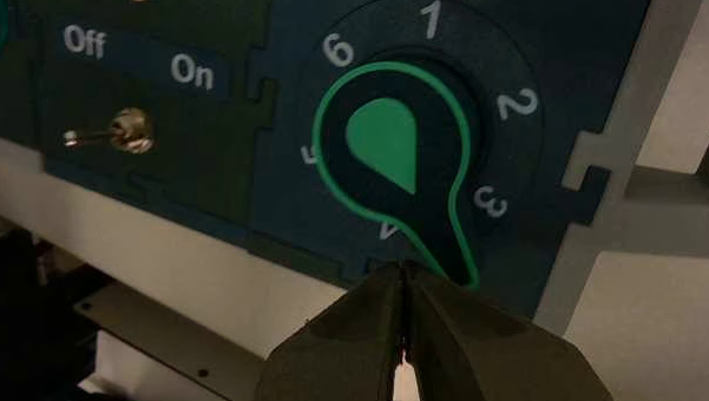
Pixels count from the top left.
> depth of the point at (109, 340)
Estimated at 510 mm.
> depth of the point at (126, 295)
Estimated at 544 mm.
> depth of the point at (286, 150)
Estimated at 162 mm.
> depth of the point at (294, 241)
Estimated at 173 mm.
